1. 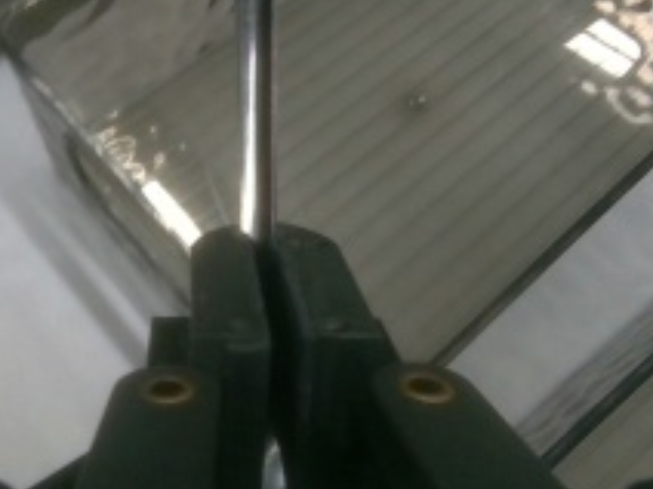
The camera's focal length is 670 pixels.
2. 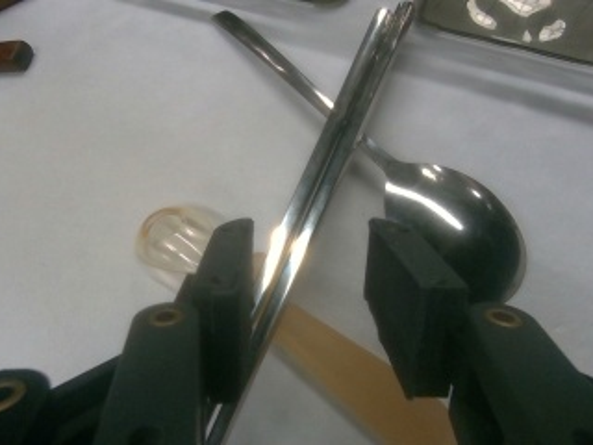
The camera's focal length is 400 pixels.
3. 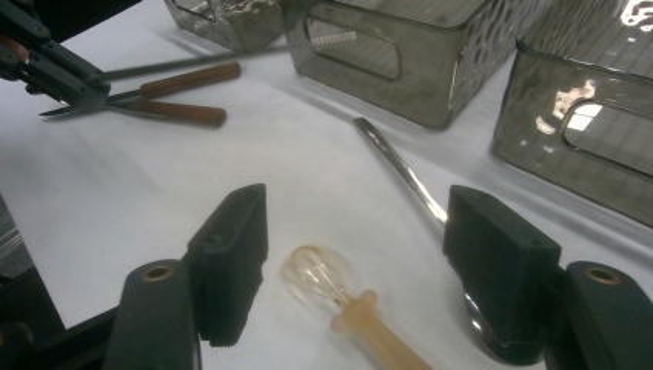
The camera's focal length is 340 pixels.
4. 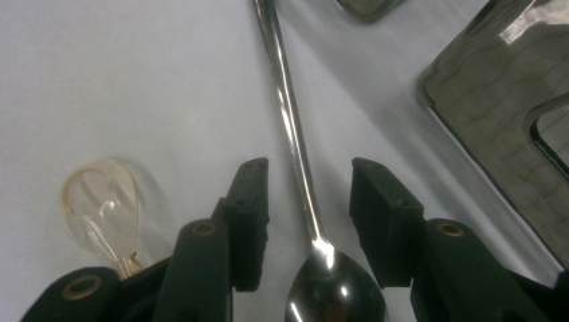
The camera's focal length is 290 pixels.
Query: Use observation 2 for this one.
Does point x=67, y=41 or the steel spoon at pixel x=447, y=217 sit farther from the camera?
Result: point x=67, y=41
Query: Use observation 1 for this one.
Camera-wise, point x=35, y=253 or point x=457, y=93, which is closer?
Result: point x=35, y=253
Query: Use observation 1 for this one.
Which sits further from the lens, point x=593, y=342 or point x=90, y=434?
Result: point x=593, y=342
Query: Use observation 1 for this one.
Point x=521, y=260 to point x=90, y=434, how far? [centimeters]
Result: 16.3 cm
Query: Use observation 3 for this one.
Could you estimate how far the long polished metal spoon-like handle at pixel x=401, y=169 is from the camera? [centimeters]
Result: 20.6 cm
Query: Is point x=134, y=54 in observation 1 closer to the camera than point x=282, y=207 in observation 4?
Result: no
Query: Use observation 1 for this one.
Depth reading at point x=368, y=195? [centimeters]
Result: 26.0 cm
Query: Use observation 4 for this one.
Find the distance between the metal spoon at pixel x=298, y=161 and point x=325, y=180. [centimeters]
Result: 1.3 cm
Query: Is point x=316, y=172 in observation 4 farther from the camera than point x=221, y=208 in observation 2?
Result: no
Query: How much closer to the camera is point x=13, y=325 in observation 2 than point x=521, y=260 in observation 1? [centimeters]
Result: 10.5 cm
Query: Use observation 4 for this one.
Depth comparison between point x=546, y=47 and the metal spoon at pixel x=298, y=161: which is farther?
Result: the metal spoon at pixel x=298, y=161
